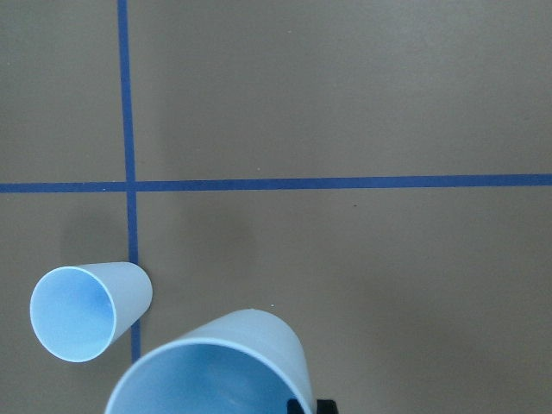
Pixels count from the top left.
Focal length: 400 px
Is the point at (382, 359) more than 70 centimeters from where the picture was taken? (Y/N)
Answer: N.
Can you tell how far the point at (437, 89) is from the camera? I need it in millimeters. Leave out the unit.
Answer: 340
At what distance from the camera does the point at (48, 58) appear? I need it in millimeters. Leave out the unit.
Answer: 398
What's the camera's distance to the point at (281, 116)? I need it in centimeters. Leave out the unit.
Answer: 36.2
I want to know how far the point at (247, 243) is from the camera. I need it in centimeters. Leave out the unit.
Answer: 37.2
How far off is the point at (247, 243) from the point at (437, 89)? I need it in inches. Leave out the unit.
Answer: 8.5
